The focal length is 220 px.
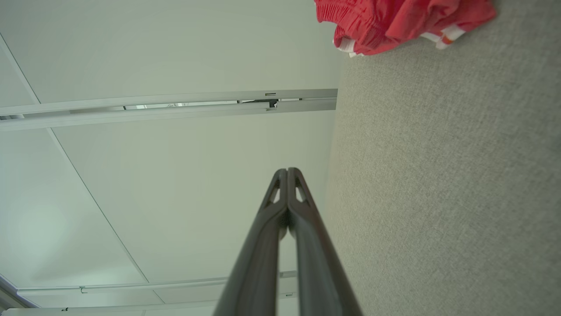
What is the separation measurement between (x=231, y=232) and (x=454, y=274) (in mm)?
873

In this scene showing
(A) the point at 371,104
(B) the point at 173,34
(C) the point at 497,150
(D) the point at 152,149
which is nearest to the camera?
(C) the point at 497,150

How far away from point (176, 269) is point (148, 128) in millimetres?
712

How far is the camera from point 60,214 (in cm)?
79.4

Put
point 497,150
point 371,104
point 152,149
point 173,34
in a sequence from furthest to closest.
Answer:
point 152,149
point 173,34
point 371,104
point 497,150

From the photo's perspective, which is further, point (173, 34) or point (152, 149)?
point (152, 149)

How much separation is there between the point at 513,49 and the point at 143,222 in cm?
103.7

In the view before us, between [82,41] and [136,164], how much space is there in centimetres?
37.4

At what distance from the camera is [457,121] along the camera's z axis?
14.7cm

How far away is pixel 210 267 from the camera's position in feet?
3.40

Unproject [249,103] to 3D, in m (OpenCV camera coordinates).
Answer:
(-0.088, -0.157, 0.638)

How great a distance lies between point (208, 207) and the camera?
0.83 meters

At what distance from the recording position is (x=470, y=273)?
0.14m

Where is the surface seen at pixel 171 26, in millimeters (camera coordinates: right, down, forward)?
(-265, -322, 522)

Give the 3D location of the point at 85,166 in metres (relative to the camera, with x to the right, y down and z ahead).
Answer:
(-0.655, 0.034, 0.710)

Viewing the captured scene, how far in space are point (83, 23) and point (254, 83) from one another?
442 mm

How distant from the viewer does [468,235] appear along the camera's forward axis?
0.467ft

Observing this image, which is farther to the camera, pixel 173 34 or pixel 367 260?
pixel 173 34

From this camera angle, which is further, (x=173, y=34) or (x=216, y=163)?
(x=216, y=163)

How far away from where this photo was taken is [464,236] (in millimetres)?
145

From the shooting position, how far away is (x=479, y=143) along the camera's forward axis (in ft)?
0.43

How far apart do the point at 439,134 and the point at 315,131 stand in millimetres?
546

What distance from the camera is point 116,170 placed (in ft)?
2.38
